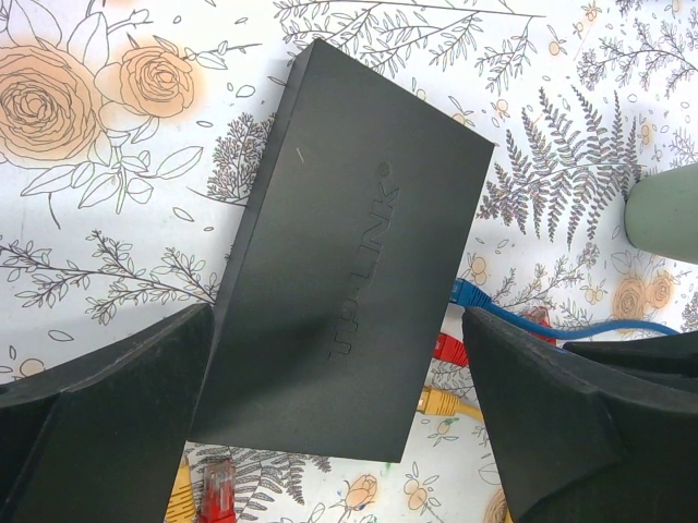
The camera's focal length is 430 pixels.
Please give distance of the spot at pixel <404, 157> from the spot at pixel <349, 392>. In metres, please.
0.102
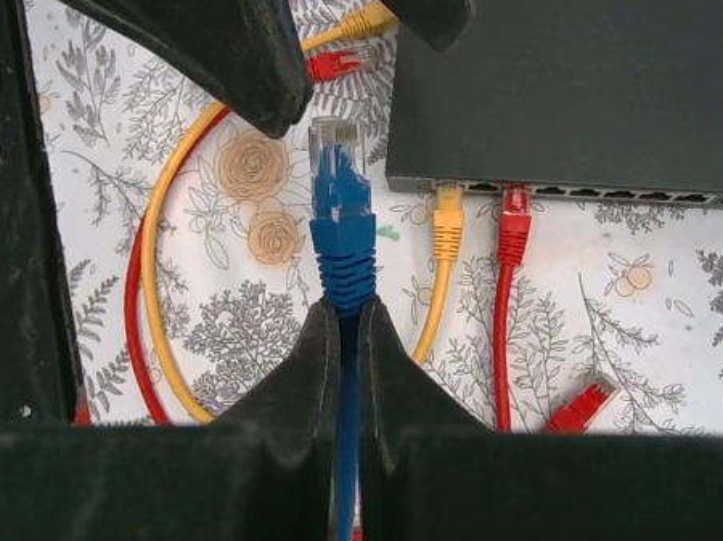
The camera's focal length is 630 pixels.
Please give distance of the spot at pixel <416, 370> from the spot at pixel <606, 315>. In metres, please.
0.201
